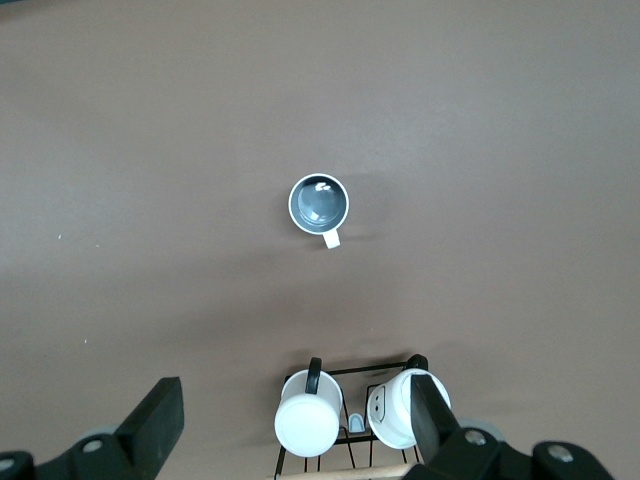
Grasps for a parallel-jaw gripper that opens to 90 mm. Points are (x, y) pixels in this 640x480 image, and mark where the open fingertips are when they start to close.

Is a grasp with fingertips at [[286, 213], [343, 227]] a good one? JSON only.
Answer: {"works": true}

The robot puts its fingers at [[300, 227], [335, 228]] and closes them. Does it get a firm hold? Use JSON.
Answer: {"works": false, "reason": "too_narrow"}

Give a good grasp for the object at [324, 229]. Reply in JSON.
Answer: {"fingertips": [[287, 214], [345, 224]]}

